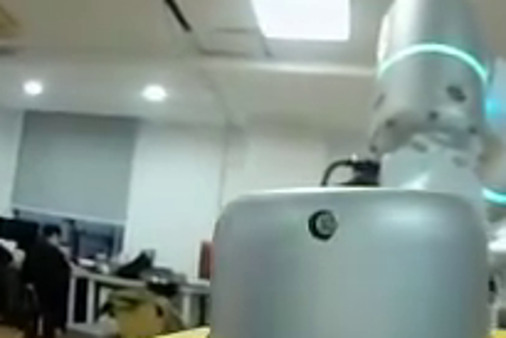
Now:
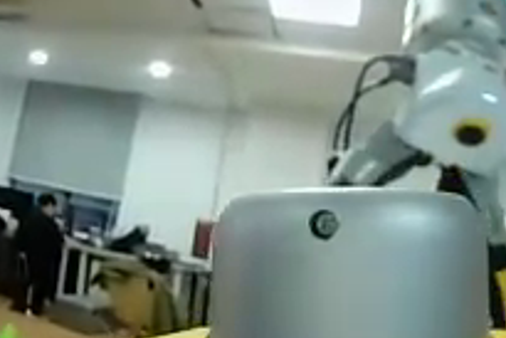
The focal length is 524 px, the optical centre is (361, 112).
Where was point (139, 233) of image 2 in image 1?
[145, 258]
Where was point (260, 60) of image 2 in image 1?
[253, 79]
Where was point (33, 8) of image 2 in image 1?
[23, 41]
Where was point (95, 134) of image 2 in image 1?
[94, 159]
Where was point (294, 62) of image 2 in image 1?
[288, 80]
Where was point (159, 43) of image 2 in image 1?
[151, 67]
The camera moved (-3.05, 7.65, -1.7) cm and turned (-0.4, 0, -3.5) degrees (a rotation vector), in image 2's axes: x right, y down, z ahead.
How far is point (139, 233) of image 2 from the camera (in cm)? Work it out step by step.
In image 1: (145, 258)
Lens distortion: too large to triangulate
Depth by eye ≈ 461.5 cm
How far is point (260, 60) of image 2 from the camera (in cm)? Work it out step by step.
In image 1: (253, 79)
Lens distortion: small
Without the rotation = (253, 79) rotated by (0.4, 0, 3.5) degrees = (255, 69)
Shift in y = 69 - 60 = 9 px, too small to triangulate
Depth by eye ≈ 430.1 cm
